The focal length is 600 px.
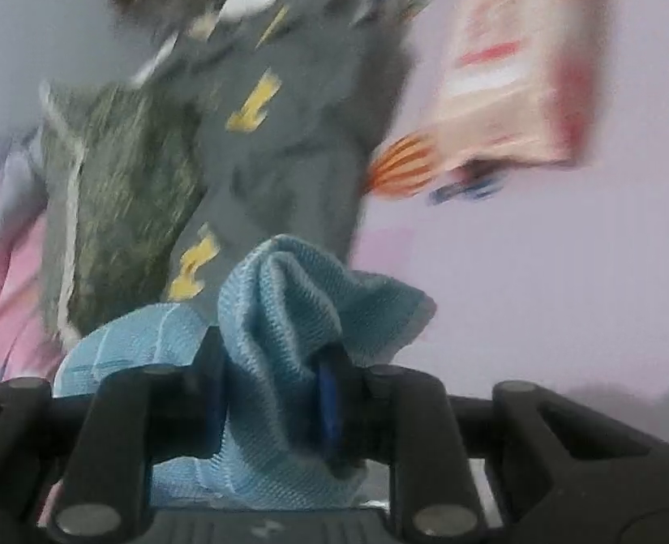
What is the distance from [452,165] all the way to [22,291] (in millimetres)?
612

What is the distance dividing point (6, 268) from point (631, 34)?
0.899 meters

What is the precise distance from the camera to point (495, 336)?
0.383 m

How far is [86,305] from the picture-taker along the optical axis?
578mm

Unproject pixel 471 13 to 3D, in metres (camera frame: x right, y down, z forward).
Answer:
(0.114, -0.204, 0.446)

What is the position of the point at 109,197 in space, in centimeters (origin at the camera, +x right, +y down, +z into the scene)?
(-26.1, -8.5, 66.8)

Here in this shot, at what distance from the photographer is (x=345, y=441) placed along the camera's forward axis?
93 millimetres

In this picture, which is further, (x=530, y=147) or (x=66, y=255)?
(x=66, y=255)

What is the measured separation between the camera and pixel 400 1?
0.577 m

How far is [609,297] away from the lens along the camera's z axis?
0.336 metres

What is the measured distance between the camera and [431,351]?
41.3 cm

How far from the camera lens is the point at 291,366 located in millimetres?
119

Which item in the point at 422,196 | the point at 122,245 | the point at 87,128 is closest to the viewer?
the point at 422,196

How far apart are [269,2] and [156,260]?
35.2 centimetres

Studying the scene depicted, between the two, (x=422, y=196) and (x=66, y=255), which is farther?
(x=66, y=255)

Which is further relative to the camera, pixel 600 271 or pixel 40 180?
pixel 40 180

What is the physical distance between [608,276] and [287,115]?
327 mm

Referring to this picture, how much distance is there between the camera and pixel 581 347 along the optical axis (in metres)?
0.337

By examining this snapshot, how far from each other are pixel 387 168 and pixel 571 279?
201mm

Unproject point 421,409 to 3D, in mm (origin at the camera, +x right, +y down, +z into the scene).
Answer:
(13, 20, 87)

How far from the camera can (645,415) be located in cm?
29.1

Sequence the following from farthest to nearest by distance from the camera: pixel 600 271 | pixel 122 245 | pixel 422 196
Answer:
pixel 122 245 > pixel 422 196 > pixel 600 271

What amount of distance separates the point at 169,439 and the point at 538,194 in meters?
0.361
